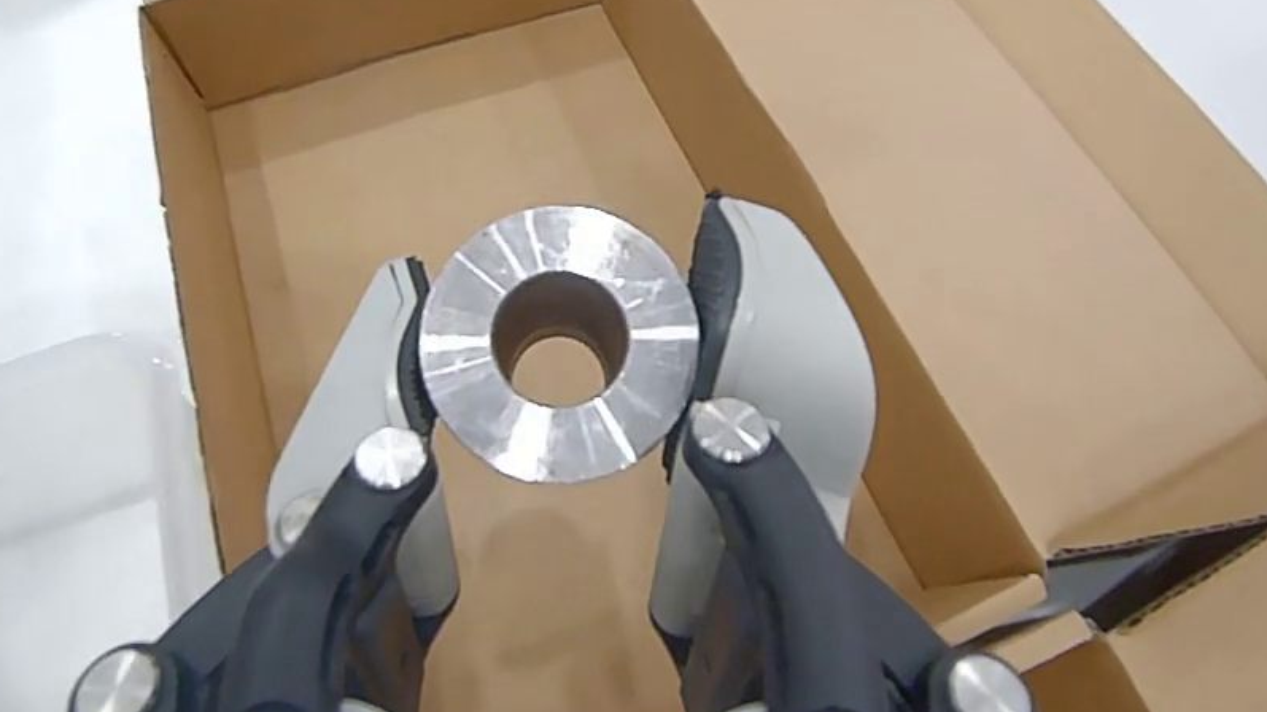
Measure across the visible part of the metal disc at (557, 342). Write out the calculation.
Physical size ≈ 4.1 cm
Edge pixels: (551, 480), (565, 205)
Size in the image = √((565 - 551)² + (480 - 205)²) = 275 px
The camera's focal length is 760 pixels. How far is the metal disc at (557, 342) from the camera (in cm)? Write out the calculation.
Distance = focal length · physical size / size in the image = 760 · 4.1 / 275 = 11.3 cm
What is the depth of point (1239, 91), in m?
1.216
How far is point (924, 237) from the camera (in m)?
0.266
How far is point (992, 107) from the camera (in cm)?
35.2
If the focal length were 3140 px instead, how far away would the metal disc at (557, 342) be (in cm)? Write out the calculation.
Distance = focal length · physical size / size in the image = 3140 · 4.1 / 275 = 46.8 cm
